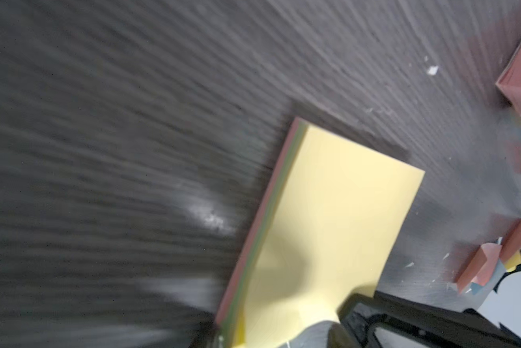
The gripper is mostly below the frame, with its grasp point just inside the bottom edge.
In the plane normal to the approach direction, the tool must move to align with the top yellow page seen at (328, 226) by twenty-two millimetres right and thirty-five millimetres up.
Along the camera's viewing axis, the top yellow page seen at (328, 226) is ninety-four millimetres out.
